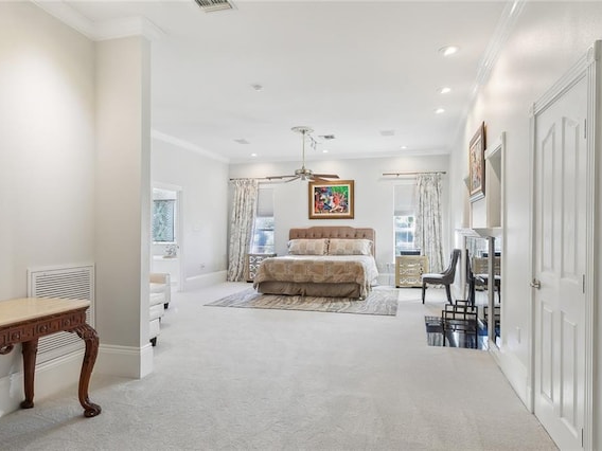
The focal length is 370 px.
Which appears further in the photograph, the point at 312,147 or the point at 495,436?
the point at 312,147

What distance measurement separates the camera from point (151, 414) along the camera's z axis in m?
2.49

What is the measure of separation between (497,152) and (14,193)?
3.93m

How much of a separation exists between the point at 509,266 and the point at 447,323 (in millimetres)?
1913

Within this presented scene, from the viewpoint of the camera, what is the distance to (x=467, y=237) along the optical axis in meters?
5.13

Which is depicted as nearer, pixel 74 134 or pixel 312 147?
pixel 74 134

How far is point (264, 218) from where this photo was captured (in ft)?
30.3

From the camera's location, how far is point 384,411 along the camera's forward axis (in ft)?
8.14

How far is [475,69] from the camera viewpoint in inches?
154

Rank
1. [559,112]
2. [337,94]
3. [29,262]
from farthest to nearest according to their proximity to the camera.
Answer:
[337,94] > [29,262] > [559,112]

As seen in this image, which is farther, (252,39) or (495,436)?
(252,39)

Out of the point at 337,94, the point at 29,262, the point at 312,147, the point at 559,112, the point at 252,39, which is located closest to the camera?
the point at 559,112

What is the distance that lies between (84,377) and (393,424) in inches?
79.4

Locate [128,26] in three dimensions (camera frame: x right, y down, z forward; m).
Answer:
(-1.42, -1.64, 3.15)

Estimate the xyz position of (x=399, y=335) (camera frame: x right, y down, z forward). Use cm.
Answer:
(114, 127, 428)

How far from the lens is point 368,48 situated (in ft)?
11.4

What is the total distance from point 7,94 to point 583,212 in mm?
3535

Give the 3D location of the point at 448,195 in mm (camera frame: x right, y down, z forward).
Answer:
(3170, -646, 7902)

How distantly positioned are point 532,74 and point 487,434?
2324mm

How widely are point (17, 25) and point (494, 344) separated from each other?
470 cm

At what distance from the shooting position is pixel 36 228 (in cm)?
282

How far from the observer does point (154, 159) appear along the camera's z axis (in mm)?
6636

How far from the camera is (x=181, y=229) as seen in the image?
24.5ft
